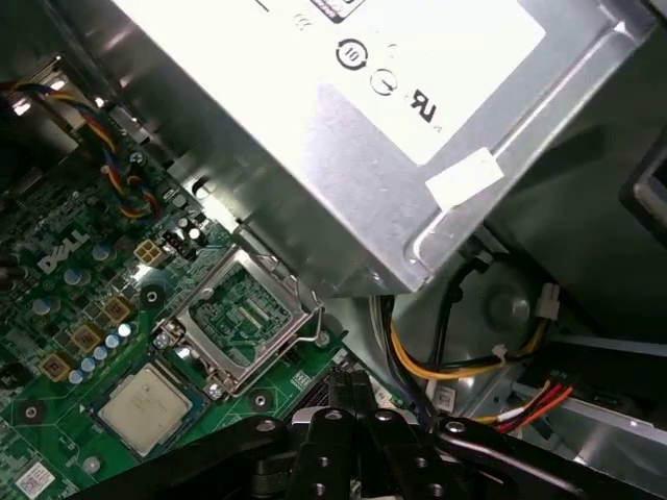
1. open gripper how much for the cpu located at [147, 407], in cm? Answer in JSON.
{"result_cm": 3.3}
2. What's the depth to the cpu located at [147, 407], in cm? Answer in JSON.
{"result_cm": 19.4}
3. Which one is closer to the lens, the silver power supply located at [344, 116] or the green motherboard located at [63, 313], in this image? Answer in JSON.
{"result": "silver power supply"}
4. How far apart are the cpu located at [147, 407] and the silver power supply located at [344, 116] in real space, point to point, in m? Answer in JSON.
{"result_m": 0.176}
